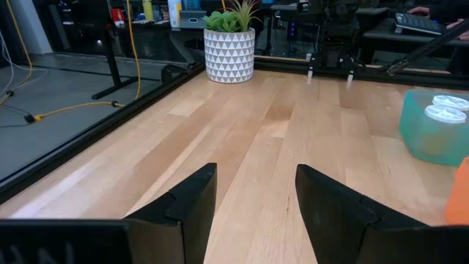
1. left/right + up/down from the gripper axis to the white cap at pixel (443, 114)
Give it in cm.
right by 27.3 / down by 2.8
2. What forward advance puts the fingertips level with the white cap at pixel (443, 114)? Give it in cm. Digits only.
21.7
